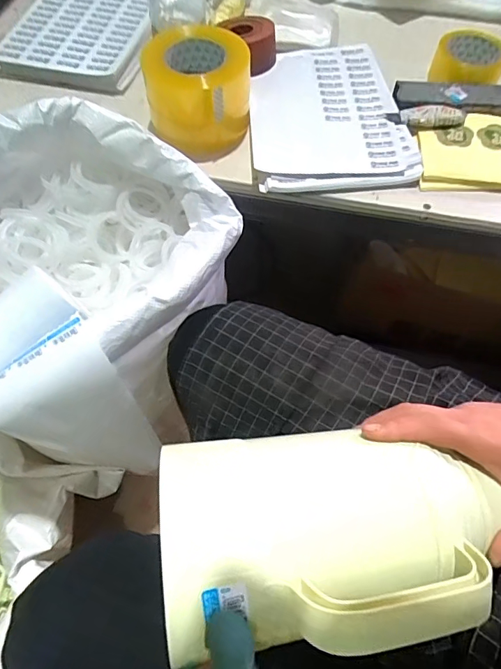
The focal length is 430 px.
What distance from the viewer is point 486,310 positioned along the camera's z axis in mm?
843

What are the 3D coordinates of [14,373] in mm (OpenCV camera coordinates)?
(-212, 35, 389)

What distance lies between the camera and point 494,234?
0.56m

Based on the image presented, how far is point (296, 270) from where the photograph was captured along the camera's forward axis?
3.729 feet

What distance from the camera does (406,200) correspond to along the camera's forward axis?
1.853ft

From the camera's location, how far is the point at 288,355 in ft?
1.43

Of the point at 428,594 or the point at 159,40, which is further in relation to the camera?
the point at 159,40

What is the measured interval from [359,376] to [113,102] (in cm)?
57.1

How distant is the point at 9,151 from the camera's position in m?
0.52

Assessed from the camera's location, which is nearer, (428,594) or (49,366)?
(428,594)

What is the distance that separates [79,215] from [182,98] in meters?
0.20

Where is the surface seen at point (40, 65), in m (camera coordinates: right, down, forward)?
(-0.324, -0.416, 0.672)

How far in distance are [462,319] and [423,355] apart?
5.27 inches

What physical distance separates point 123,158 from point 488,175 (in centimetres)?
46.4

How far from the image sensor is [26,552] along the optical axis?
572 millimetres

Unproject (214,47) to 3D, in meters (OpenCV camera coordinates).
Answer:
(-0.049, -0.390, 0.589)

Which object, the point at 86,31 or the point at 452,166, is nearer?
the point at 452,166

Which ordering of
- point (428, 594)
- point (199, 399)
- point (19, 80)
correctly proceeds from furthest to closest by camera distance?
point (19, 80) > point (199, 399) > point (428, 594)

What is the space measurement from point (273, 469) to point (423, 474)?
0.10 meters

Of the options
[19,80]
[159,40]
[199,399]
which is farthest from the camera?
[19,80]

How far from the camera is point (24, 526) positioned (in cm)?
59.3

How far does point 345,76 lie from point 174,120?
0.29 m

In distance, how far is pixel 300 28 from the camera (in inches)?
27.99
